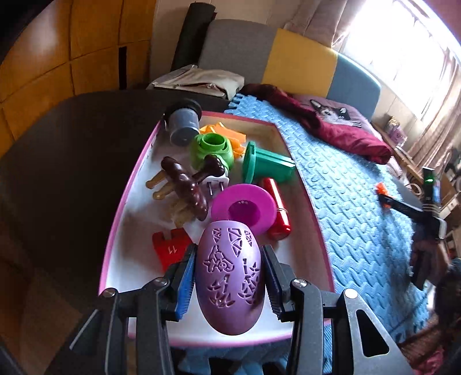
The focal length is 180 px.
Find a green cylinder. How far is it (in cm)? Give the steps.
Location: (210, 143)
Edge pixels: (189, 151), (232, 151)
Span in the image = 232 - 189 = 43 px
Physical span ≈ 4.8 cm
Depth = focal length · physical span / span in the image = 180 · 4.8 / 43 = 20.1 cm
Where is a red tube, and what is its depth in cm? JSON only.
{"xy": [281, 228], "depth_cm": 15.9}
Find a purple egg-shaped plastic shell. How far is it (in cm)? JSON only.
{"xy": [229, 280], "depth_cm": 8.7}
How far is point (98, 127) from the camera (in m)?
0.27
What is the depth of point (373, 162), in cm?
40.3
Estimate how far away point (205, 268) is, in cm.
9.2
